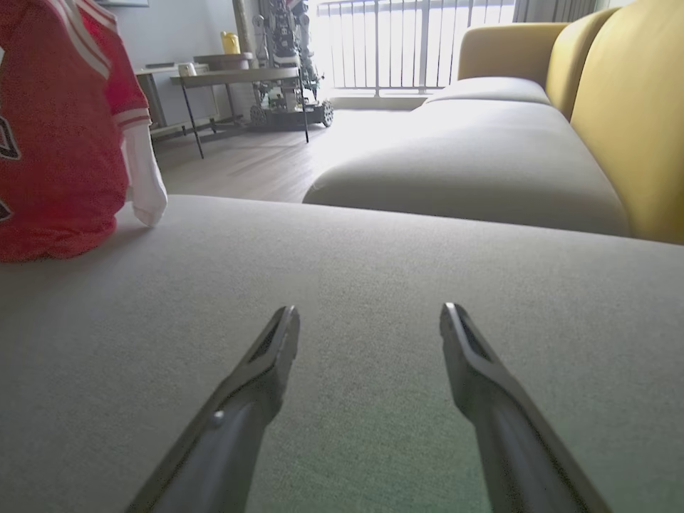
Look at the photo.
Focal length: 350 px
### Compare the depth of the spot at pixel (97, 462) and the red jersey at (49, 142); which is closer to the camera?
the spot at pixel (97, 462)

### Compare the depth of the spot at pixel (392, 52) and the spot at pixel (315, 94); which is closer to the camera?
the spot at pixel (315, 94)

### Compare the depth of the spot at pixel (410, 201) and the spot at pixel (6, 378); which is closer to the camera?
the spot at pixel (6, 378)

